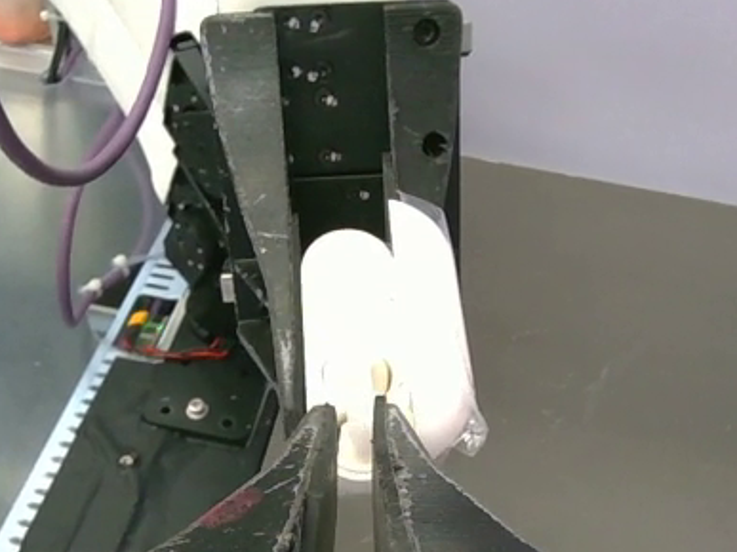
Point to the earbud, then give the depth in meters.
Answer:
[379, 374], 0.168 meters

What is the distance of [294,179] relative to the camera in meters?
0.237

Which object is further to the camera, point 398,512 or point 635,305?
point 635,305

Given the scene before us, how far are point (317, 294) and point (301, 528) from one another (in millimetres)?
100

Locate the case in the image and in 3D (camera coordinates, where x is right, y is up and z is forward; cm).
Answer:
(379, 305), at (0.3, -0.7, 18.1)

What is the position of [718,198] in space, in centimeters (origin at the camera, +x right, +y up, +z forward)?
(34.8, 7.6, 73.9)

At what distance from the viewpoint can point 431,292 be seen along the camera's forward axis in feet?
0.558

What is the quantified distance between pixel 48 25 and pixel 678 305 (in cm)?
64.7

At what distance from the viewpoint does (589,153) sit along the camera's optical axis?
0.735m

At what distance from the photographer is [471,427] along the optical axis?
159mm

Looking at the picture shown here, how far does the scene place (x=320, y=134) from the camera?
233 mm

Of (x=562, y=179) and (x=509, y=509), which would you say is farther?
(x=562, y=179)

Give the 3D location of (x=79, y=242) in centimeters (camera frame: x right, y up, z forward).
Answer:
(-22.3, 2.5, 57.7)

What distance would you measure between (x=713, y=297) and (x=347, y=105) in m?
0.475

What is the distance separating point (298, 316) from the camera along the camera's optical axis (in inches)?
7.42

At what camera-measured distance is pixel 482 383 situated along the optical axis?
20.42 inches

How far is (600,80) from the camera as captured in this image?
685 millimetres

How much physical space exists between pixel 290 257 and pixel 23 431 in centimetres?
33.6

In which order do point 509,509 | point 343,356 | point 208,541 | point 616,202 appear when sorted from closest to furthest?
point 208,541 < point 343,356 < point 509,509 < point 616,202
